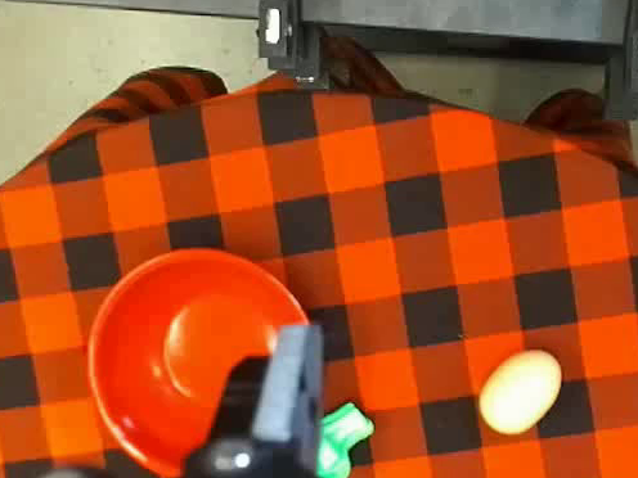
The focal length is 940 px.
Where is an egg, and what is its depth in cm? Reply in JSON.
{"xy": [525, 383], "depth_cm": 64.7}
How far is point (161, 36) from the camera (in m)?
1.472
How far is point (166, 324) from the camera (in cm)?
70.4
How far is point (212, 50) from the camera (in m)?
1.464
